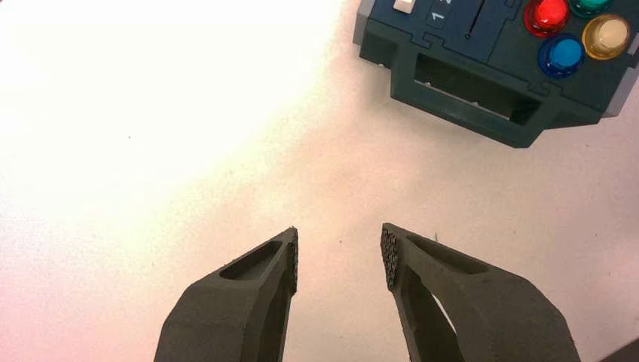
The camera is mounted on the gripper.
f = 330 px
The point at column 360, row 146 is 0.0 in above the table.
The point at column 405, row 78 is 3.3 in above the table.
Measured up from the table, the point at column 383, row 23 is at 3.3 in.
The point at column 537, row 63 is 3.3 in above the table.
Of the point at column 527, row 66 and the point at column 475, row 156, the point at column 475, row 156 is lower.
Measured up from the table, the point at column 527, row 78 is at 3.3 in.
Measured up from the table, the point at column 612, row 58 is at 3.3 in.
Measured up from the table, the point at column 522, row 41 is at 3.3 in.
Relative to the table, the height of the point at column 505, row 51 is 3.3 in.
